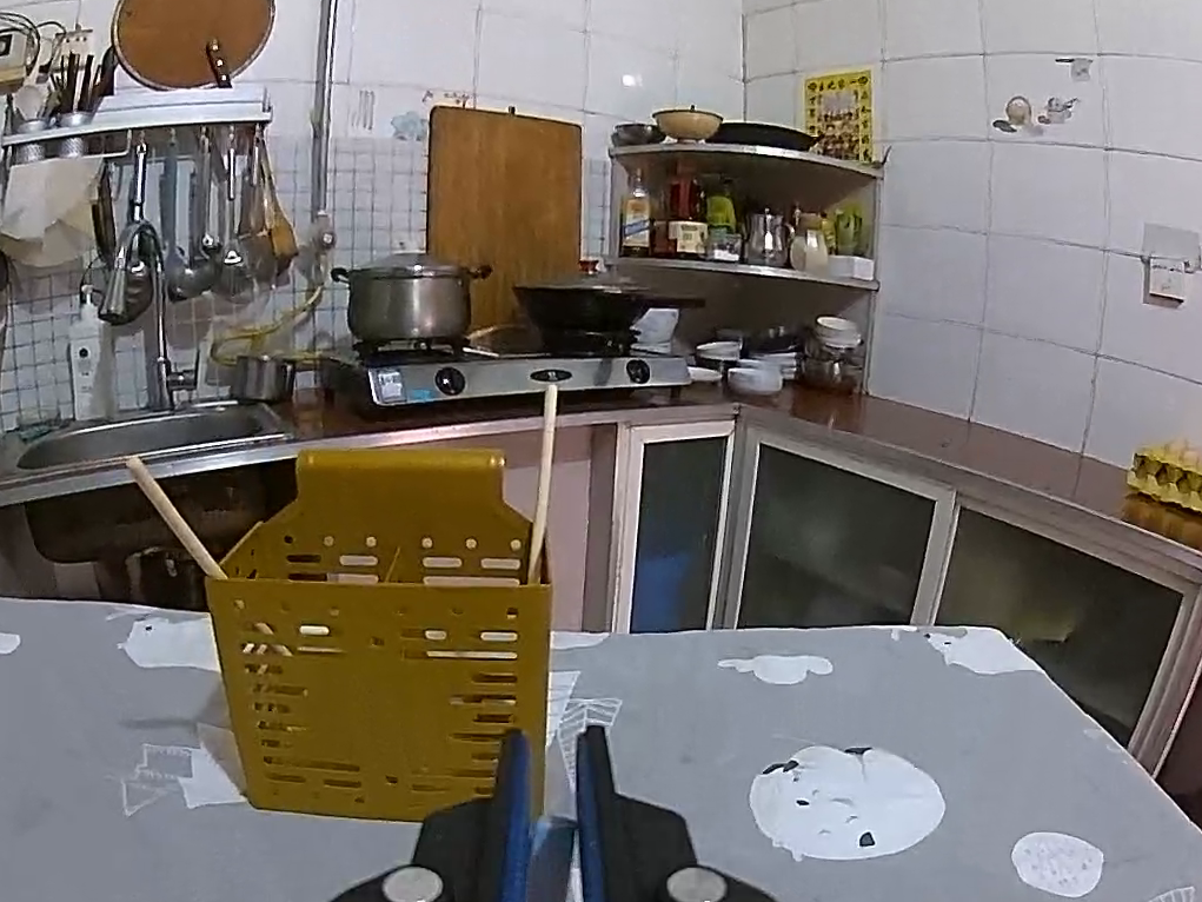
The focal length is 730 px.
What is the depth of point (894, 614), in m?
1.30
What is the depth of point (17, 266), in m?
1.13
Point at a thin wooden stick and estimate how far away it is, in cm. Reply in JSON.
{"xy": [177, 521], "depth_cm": 27.1}
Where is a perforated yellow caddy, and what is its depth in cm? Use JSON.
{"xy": [379, 627], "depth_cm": 30.0}
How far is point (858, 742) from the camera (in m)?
0.40
